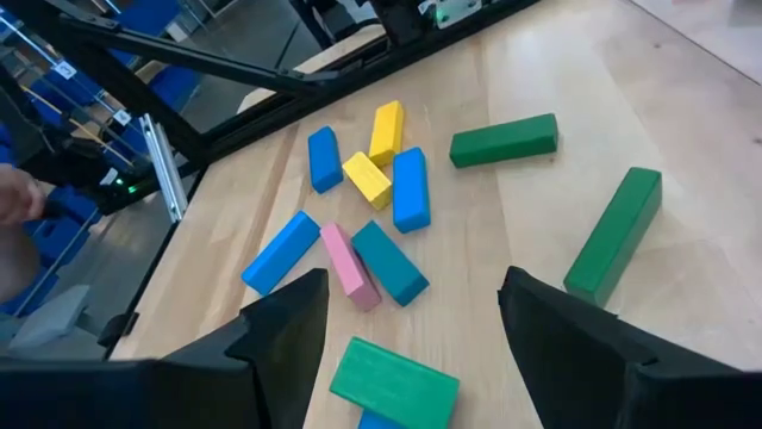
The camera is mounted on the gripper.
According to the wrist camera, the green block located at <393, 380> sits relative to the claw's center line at 9 cm down.
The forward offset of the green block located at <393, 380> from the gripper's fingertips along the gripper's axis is 5 cm.
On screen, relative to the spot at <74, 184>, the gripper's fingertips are lower.
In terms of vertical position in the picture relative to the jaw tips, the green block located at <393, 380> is further down.
